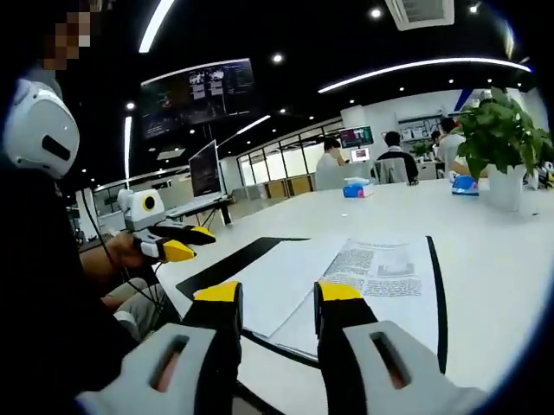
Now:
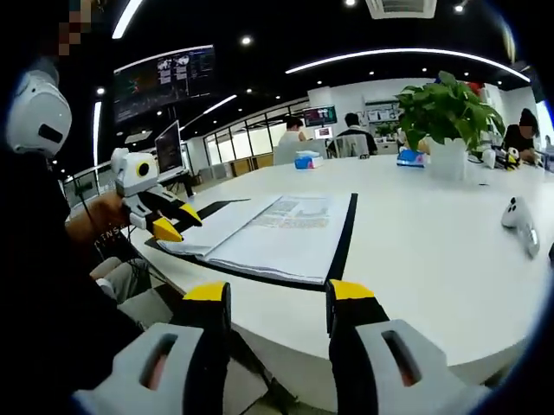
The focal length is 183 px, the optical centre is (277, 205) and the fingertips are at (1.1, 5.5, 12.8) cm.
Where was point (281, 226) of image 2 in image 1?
[366, 292]
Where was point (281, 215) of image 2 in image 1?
[360, 274]
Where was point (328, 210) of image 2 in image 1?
[415, 266]
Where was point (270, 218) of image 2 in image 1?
[347, 278]
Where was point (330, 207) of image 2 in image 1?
[414, 260]
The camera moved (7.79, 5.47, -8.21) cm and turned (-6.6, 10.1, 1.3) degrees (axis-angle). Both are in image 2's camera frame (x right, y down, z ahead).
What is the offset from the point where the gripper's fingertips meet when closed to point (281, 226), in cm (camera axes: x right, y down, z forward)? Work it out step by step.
Same point in image 1: (366, 292)
Lens distortion: too large to triangulate
Estimated depth ≈ 32.3 cm
Right of the camera = (x - centre x) · depth / focal length = (281 - 277) · 32.3 / 183 = 0.7 cm
Down from the camera = (y - centre y) · depth / focal length = (226 - 205) · 32.3 / 183 = 3.7 cm
From the fingertips = (right, down, depth) - fingertips = (0.7, 3.7, 32.3) - (1.1, 5.5, 12.8) = (-0.4, -1.8, 19.5) cm
Between the fingers? no
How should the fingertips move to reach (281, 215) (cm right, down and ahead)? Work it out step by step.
Same point in image 1: (360, 274)
Lens distortion: too large to triangulate
Estimated depth ≈ 37.0 cm
Right of the camera = (x - centre x) · depth / focal length = (281 - 277) · 37.0 / 183 = 0.8 cm
Down from the camera = (y - centre y) · depth / focal length = (215 - 205) · 37.0 / 183 = 2.0 cm
From the fingertips = (right, down, depth) - fingertips = (0.8, 2.0, 37.0) - (1.1, 5.5, 12.8) = (-0.3, -3.5, 24.2) cm
Between the fingers? no
